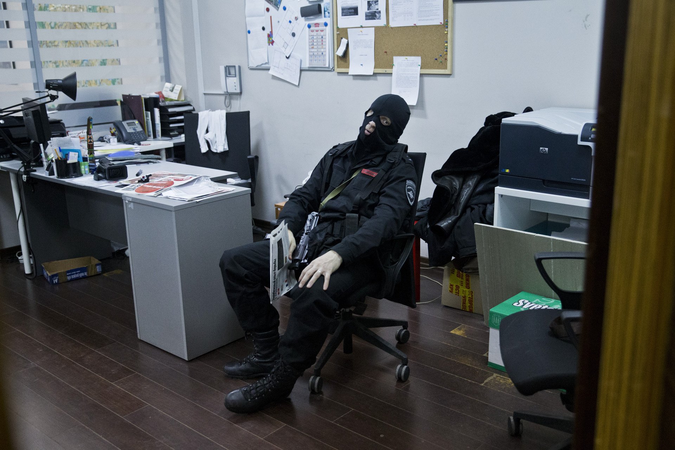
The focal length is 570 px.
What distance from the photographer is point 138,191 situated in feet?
8.96

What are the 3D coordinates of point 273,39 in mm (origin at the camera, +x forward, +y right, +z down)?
(4297, -483, -1404)

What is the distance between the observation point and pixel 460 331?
2938mm

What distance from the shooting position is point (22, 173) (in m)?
3.41

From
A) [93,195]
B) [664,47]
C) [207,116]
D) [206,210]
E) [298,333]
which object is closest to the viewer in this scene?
[664,47]

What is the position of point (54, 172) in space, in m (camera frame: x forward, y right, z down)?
(3.22, -1.60, -0.30)

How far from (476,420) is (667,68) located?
2010mm

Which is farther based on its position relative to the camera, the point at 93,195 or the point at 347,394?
the point at 93,195

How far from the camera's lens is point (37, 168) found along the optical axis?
3.46m

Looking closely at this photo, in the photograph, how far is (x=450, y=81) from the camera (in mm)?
3428

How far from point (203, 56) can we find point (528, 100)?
115 inches

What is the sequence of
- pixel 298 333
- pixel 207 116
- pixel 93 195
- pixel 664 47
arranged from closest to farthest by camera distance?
pixel 664 47
pixel 298 333
pixel 93 195
pixel 207 116

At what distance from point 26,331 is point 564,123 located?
2.91 metres

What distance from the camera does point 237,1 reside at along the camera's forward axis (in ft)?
14.7

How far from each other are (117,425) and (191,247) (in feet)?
2.63

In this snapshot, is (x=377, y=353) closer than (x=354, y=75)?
Yes

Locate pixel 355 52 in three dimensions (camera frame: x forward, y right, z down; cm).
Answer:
(381, 12, -116)

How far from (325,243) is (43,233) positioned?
2.35 meters

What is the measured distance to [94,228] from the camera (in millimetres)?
3447

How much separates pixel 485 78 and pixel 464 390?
71.7 inches

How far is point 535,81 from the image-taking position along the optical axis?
122 inches

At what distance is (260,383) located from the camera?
225 cm
